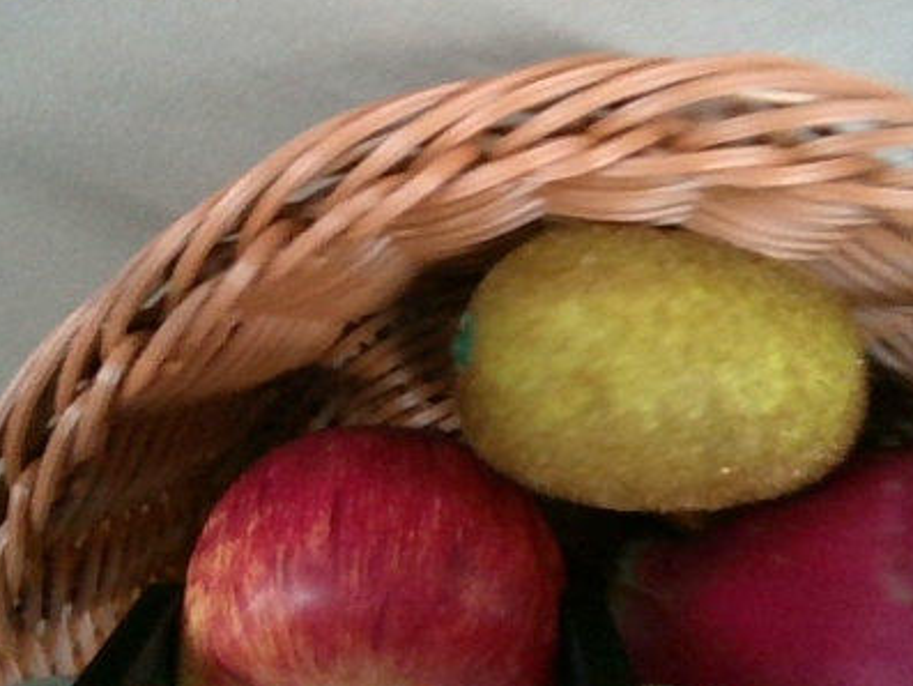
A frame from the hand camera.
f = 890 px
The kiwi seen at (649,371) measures 4.3 cm across.
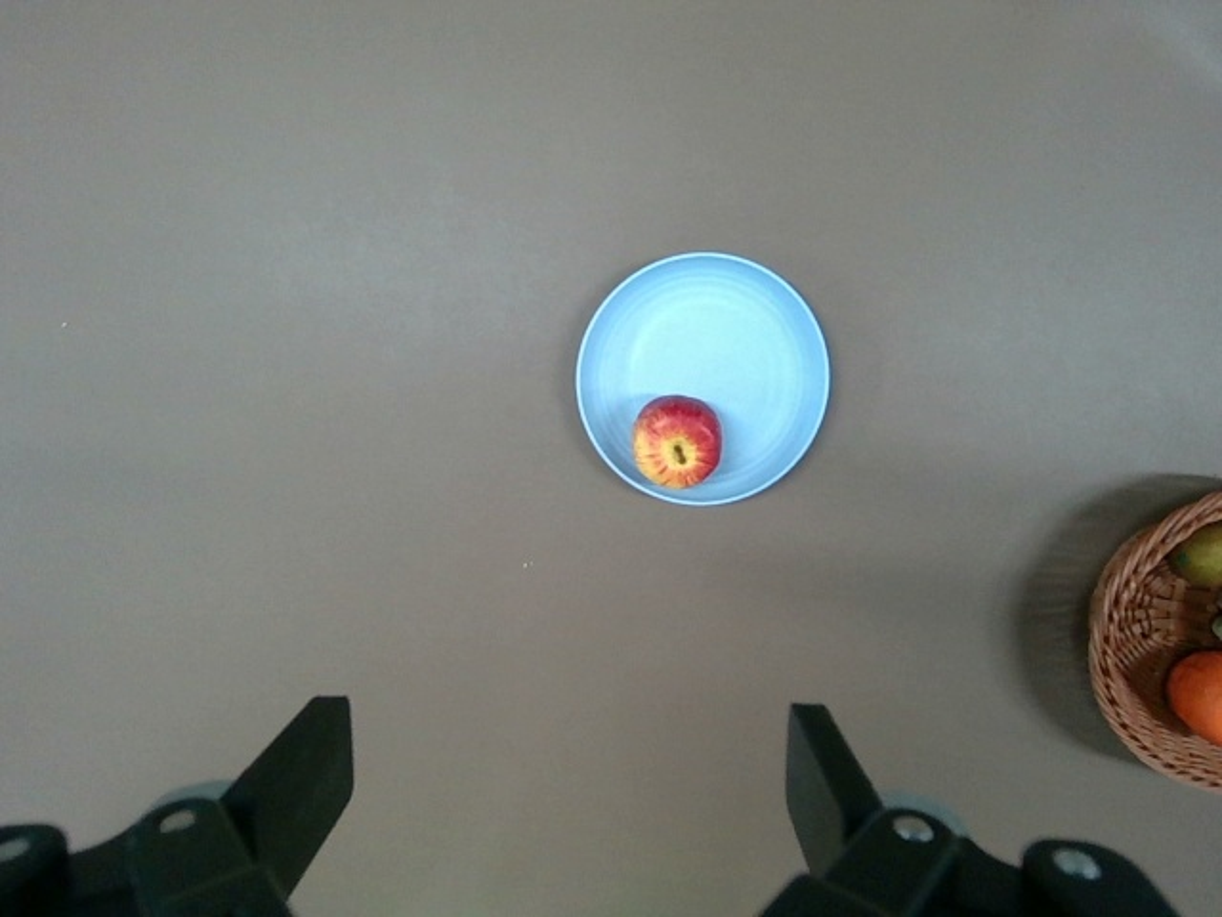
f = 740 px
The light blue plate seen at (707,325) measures 19.9 cm across.
